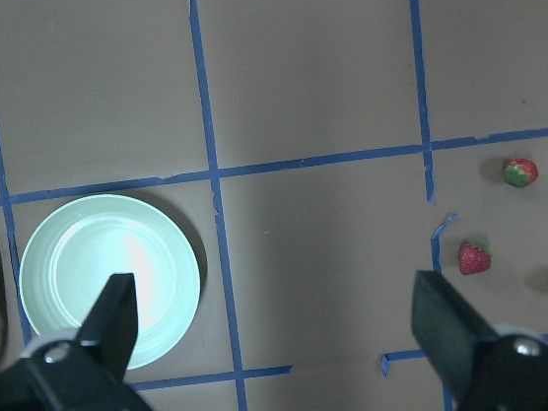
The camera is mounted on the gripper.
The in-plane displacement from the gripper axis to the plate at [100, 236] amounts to 0.18 m left and 0.11 m down.
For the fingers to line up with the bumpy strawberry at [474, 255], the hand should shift 0.23 m right.
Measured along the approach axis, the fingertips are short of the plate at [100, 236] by 0.34 m.
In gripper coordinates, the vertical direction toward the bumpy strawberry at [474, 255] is down.
